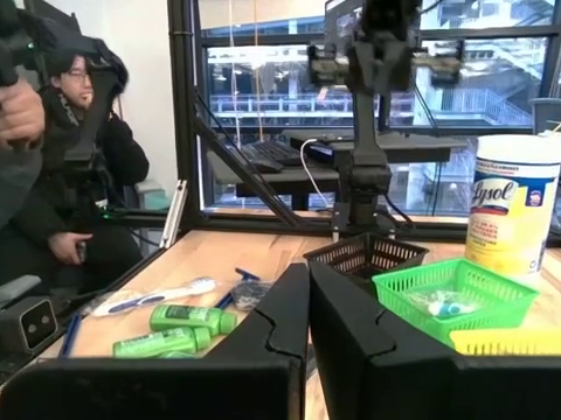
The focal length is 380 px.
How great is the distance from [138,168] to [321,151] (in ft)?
2.891

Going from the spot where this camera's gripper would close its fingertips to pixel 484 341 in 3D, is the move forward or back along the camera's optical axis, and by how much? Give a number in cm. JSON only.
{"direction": "forward", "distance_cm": 23.7}

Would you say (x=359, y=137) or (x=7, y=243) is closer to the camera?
(x=359, y=137)

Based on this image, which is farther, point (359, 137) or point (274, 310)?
point (359, 137)

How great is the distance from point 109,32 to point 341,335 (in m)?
3.709

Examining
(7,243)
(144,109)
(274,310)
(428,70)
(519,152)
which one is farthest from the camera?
(144,109)

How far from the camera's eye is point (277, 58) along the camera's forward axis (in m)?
3.461

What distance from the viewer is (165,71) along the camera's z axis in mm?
3191

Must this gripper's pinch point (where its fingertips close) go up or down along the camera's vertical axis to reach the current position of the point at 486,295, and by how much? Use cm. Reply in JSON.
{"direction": "down", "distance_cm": 9.1}

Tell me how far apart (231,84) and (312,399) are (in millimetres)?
3527

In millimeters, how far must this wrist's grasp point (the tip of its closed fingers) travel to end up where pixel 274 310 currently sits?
38

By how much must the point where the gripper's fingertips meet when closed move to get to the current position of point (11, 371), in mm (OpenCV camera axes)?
(-281, 144, 265)

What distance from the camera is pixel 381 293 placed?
0.461 metres

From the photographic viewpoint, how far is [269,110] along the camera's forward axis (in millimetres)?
3554

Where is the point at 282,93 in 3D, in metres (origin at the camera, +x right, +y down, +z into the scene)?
(0.016, -1.074, 3.508)

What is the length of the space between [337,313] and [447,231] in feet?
2.578

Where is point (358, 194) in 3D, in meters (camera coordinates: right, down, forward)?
(0.153, -0.031, 0.749)

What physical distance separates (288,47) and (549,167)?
3.236m

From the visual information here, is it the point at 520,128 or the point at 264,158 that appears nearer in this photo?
the point at 264,158

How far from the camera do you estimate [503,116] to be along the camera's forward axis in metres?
3.437

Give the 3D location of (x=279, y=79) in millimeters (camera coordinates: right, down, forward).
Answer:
(-6, -1199, 3492)

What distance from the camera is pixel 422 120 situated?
354.2 cm

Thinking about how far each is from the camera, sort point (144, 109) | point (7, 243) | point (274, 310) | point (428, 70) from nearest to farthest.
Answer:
point (274, 310) → point (428, 70) → point (7, 243) → point (144, 109)

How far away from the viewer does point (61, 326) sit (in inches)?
17.35

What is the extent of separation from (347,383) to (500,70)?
405.5cm

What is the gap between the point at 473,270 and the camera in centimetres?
50.8

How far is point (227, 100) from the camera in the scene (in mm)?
3604
